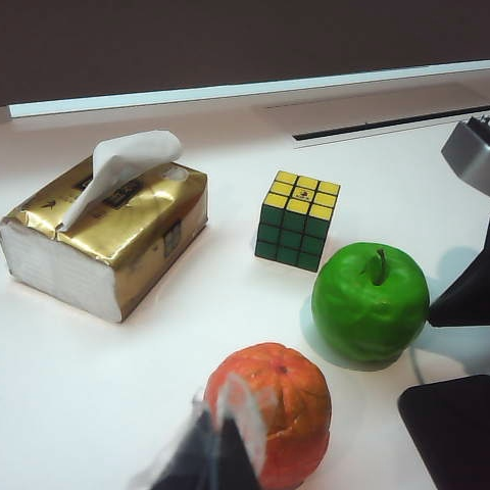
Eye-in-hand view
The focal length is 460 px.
Which way would a fan aimed from the gold tissue pack at the orange at (297, 424) push the air, left or right as seen by the camera?
right

If the wrist camera were rolled a half turn about its viewing axis before the shot, which side of the orange at (297, 424) would the gold tissue pack appear on, left or right?
right

Suppose the image is a map with north at the top. Is the orange at (297, 424) north of the gold tissue pack?
no

Would the cube at (299, 203) need a longer hook than the orange at (297, 424) to pull it in to the camera?
yes

A gripper starting at the camera moves straight at a fixed speed. Which of the orange at (297, 424) or the cube at (299, 203) takes less time to reach?
the orange

